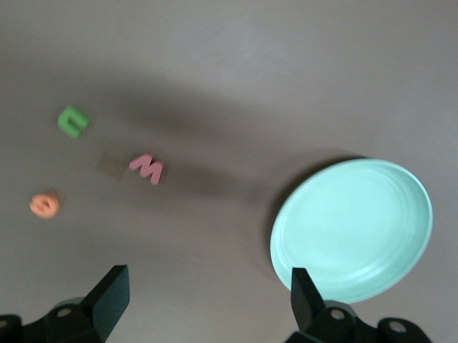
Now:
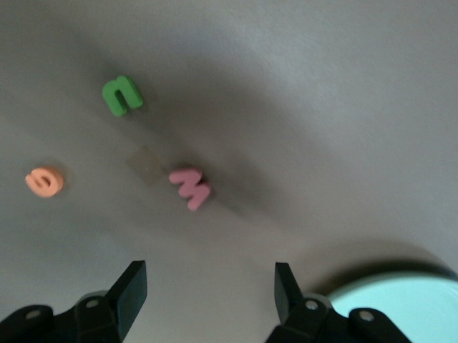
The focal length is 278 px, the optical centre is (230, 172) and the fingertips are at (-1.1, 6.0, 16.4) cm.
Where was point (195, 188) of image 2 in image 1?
[150, 166]
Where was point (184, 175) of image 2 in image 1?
[139, 160]
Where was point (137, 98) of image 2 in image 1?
[83, 119]
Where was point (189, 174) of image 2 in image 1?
[142, 158]
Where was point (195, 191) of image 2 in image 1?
[151, 169]
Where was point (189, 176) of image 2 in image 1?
[143, 160]
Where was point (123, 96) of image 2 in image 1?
[73, 122]
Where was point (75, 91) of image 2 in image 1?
[40, 131]
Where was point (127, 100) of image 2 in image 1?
[77, 123]
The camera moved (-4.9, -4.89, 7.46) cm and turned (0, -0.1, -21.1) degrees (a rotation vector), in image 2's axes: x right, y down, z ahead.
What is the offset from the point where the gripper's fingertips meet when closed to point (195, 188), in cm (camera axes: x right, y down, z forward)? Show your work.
Same point in image 1: (150, 166)
Lens distortion: small
Without the rotation = (150, 166) rotated by (0, 0.1, 21.1) degrees = (158, 138)
Shift in y = 138 - 188 = -50 px
Pixels from centre = 138 - 172 = -34 px
Depth = (focal length · move down - pixels from centre · move ahead) / shift = (278 · (-4.89) - (-34) · 7.46) / (-50) = (-1359.42 - (-253.64)) / (-50) = -1105.78 / (-50) = 22.1 cm
Right of the camera = (x - centre x) · depth / focal length = (195 - 230) · 22.1 / 278 = -2.8 cm
Down from the camera = (y - centre y) · depth / focal length = (188 - 172) · 22.1 / 278 = 1.3 cm
From the fingertips = (right, down, depth) - fingertips = (-2.8, 1.3, 22.1) - (-1.1, 6.0, 16.4) = (-1.7, -4.7, 5.7) cm
Between the fingers? no
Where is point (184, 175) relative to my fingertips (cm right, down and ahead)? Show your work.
Same point in image 1: (139, 160)
Lens distortion: small
Without the rotation = (139, 160) rotated by (0, 0.1, 21.1) degrees = (150, 128)
Shift in y = 128 - 175 = -47 px
Pixels from centre = 128 - 172 = -44 px
Depth = (focal length · move down - pixels from centre · move ahead) / shift = (278 · (-4.89) - (-44) · 7.46) / (-47) = (-1359.42 - (-328.24)) / (-47) = -1031.18 / (-47) = 21.9 cm
Right of the camera = (x - centre x) · depth / focal length = (184 - 230) · 21.9 / 278 = -3.6 cm
Down from the camera = (y - centre y) · depth / focal length = (175 - 172) · 21.9 / 278 = 0.2 cm
From the fingertips = (right, down, depth) - fingertips = (-3.6, 0.2, 21.9) - (-1.1, 6.0, 16.4) = (-2.5, -5.8, 5.5) cm
Between the fingers? no
